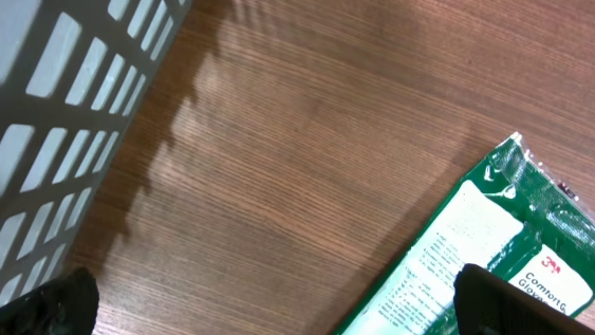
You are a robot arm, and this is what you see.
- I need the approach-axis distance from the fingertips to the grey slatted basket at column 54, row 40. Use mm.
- 36 millimeters.
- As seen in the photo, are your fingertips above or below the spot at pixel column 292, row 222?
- Below.
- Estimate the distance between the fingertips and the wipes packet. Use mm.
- 230 millimeters.
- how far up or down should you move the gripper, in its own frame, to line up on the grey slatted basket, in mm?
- Up: 61 millimeters.
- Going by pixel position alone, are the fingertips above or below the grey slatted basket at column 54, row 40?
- Below.
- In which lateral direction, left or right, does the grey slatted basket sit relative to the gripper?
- Left.
